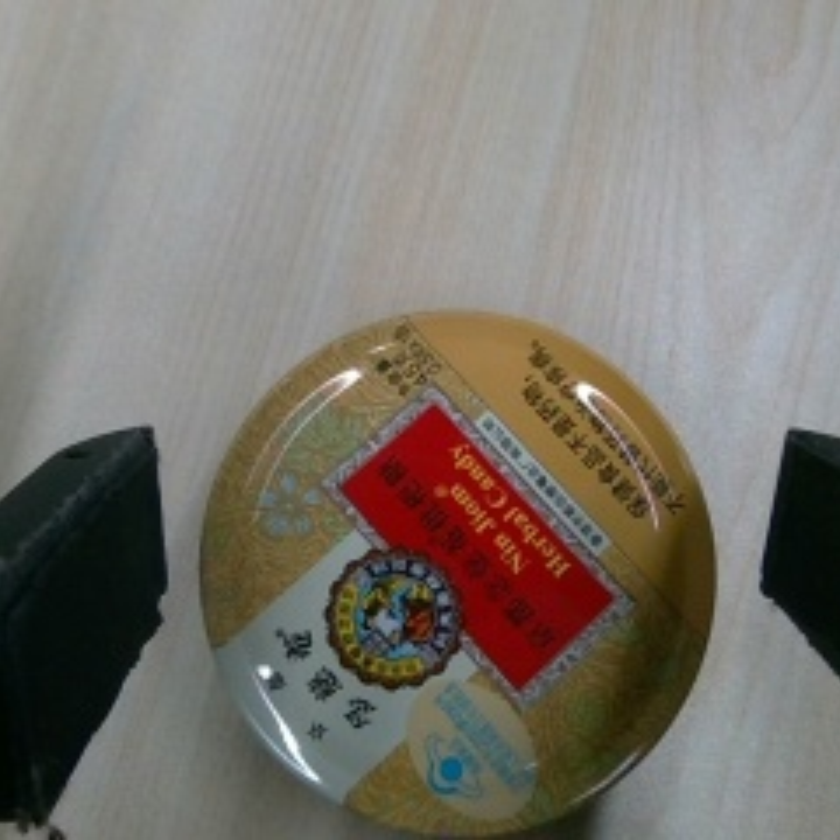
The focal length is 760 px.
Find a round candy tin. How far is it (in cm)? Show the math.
Position in the image: (456, 540)
Edge pixels: (204, 574), (712, 574)
Size in pixels = 712 - 204 = 508 px
True size: about 6.9 cm
Distance = focal length * true size / size in pixels = 760 * 6.9 / 508 = 10.3 cm
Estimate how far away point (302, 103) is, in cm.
14.0
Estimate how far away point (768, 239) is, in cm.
13.7
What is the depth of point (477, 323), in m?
0.108
